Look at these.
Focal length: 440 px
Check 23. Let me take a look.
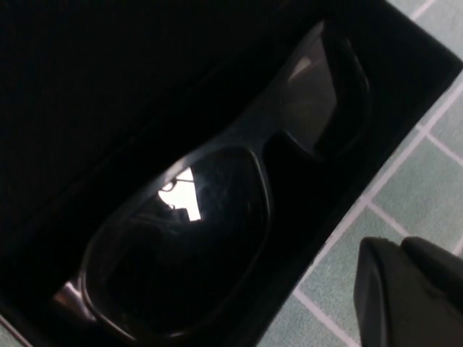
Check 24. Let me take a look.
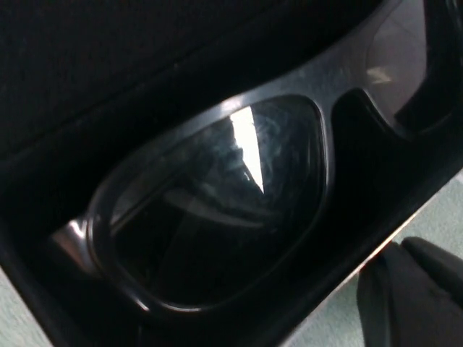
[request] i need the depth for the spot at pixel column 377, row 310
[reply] About 3.7 inches from the camera.
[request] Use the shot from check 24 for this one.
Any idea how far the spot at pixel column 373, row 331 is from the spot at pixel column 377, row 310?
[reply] They're about 0.3 inches apart.
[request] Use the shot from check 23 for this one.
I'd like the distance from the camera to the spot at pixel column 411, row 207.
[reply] The spot at pixel column 411, row 207 sits about 6.2 inches away.
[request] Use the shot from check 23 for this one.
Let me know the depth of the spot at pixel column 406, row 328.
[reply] About 2.8 inches.
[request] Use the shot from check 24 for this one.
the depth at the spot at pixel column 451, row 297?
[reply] About 3.3 inches from the camera.
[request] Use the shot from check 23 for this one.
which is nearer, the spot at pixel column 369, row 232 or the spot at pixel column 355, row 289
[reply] Closer: the spot at pixel column 355, row 289
